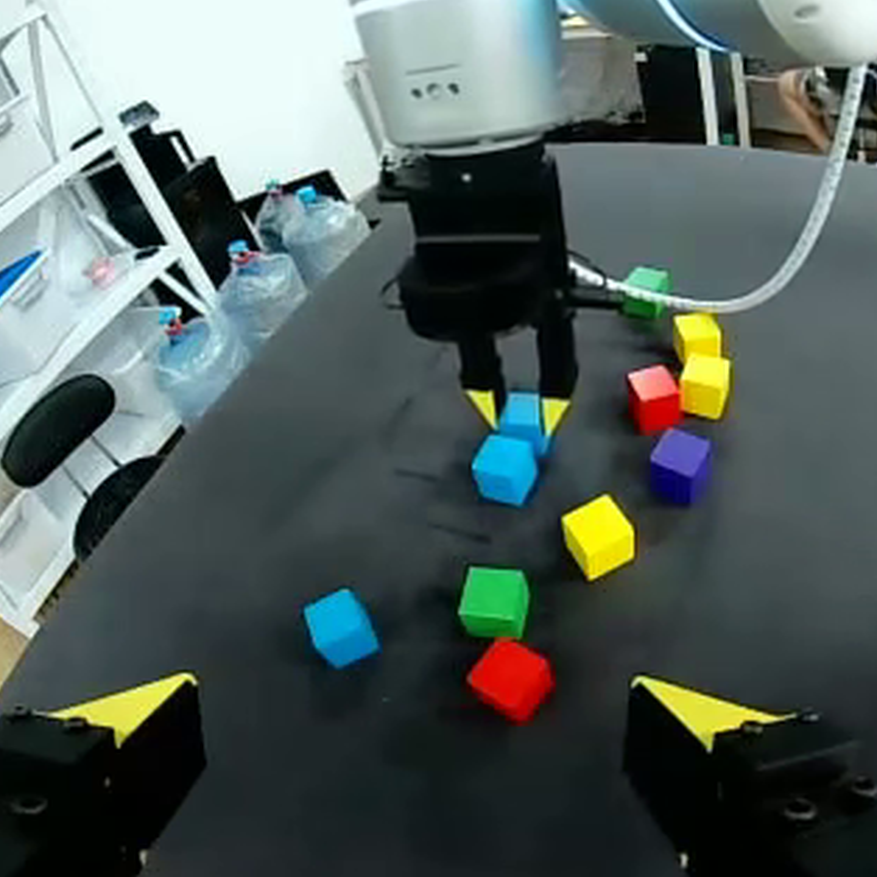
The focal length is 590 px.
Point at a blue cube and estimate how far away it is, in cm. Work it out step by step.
Pixel: (342, 632)
Opposite edges: (324, 598), (355, 660)
Apparent span = √((355 - 324)² + (660 - 598)²) = 69 px
Real span ≈ 4.1 cm
Depth = focal length × real span / apparent span = 590 × 4.1 / 69 = 35.1 cm
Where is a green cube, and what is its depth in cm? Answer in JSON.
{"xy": [498, 596], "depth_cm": 30.6}
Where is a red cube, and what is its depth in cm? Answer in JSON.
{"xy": [509, 674], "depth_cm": 27.3}
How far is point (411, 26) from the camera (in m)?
0.20
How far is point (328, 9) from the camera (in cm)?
237.8
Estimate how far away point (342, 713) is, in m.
0.32
